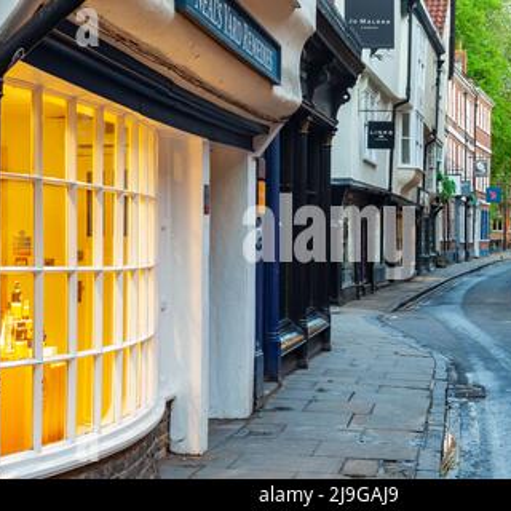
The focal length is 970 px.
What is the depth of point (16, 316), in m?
5.051
